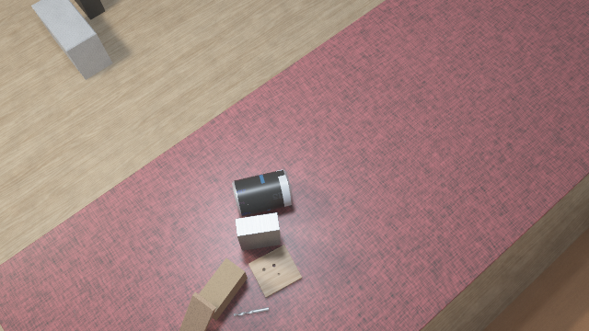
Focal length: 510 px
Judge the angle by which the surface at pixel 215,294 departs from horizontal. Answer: 0 degrees.
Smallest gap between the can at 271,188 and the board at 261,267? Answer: 7 cm.
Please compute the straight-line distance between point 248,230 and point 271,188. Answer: 11 cm.
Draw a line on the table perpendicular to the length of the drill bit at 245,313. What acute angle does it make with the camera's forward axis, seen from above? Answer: 11 degrees.
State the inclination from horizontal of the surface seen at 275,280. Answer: 1 degree.
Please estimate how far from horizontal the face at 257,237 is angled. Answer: 89 degrees.
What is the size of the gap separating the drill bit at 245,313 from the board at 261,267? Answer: 2 cm.
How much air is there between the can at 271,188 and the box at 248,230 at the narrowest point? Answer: 3 cm.
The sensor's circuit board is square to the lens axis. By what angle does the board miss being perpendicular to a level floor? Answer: 68 degrees.
